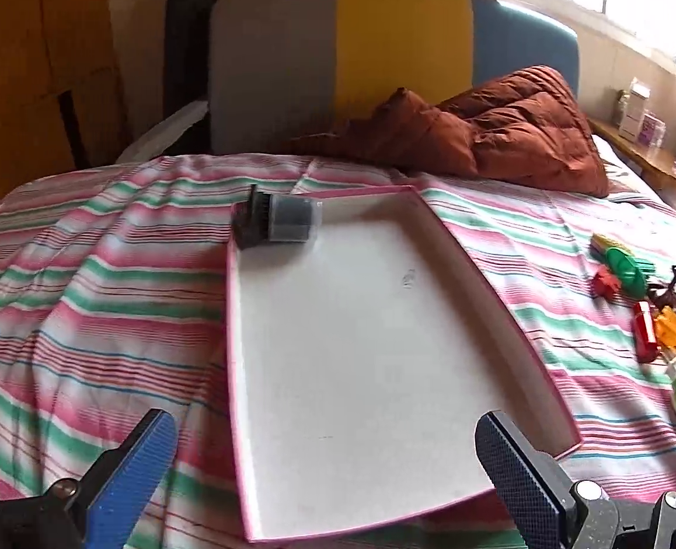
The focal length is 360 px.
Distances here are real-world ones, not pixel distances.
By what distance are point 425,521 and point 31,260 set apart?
498 millimetres

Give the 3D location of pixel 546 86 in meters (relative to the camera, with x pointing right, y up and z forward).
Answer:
(0.432, 0.400, 0.577)

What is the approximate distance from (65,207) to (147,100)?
3.253 feet

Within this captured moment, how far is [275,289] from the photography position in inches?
11.42

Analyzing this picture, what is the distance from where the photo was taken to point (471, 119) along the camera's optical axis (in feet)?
1.914

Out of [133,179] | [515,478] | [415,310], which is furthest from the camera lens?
[133,179]

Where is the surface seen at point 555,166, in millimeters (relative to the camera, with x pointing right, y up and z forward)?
(335, 173, 463)

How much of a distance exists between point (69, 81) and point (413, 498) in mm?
1383

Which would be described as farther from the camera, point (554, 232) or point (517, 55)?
point (517, 55)

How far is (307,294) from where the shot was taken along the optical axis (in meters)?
0.287

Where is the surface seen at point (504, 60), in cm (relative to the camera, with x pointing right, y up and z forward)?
(48.1, 62.8, 82.1)

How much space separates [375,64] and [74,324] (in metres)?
0.937

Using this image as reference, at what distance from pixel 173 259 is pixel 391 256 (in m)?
0.212

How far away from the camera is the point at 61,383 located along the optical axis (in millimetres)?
210

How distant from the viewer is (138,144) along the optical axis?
0.680 meters

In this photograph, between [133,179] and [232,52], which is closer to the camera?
[133,179]

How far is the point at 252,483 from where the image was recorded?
0.555ft

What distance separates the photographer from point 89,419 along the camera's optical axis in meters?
0.193

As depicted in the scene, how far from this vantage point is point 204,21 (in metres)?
0.864

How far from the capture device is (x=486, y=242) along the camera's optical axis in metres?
0.354

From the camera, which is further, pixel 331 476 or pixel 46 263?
pixel 46 263

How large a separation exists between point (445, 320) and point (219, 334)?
173mm

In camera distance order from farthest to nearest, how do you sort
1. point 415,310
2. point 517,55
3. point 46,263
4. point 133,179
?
1. point 517,55
2. point 133,179
3. point 46,263
4. point 415,310
